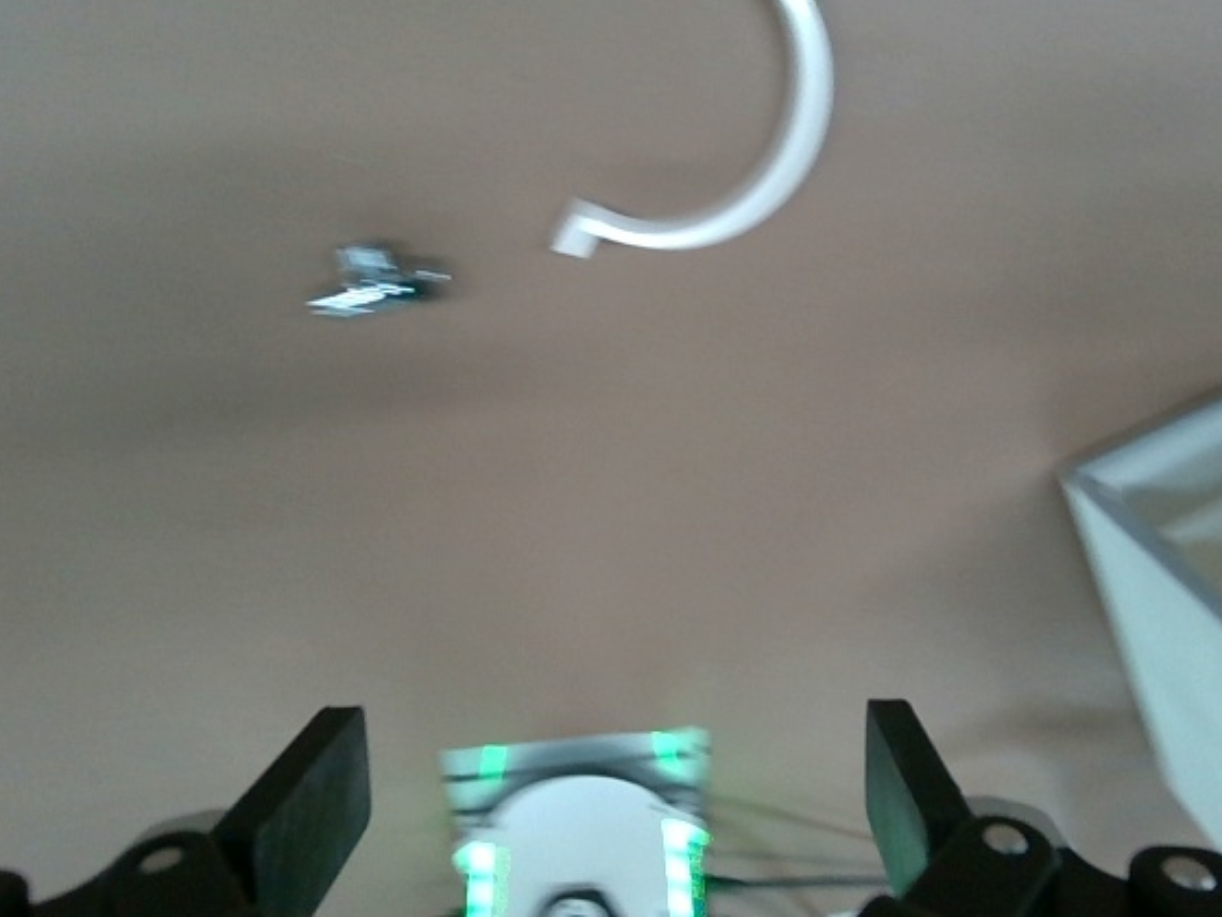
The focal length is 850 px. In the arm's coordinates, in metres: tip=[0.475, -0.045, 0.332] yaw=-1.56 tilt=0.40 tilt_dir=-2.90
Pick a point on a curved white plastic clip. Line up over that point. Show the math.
Curved white plastic clip: at (588, 223)
Spot straight below the gripper: (592, 240)
Offset right in the picture ≈ -0.002 m
Offset up in the picture ≈ 0.012 m
Picture right, in the arm's axes = (cos(yaw), sin(yaw)) = (cos(-1.56), sin(-1.56)) = (0.011, -1.000)
Picture up, in the arm's axes = (-sin(yaw), cos(yaw)) = (1.000, 0.011)
Move = offset right × picture right + offset up × picture up = -0.002 × (0.011, -1.000) + 0.012 × (1.000, 0.011) = (0.012, 0.002) m
Goal = tip + move = (0.475, -0.045) + (0.012, 0.002) = (0.487, -0.043) m
Distance to move = √(0.012² + 0.002²) = 0.012 m
Lined up before moving (within 0.02 m)? 0.012 < 0.02, so yes
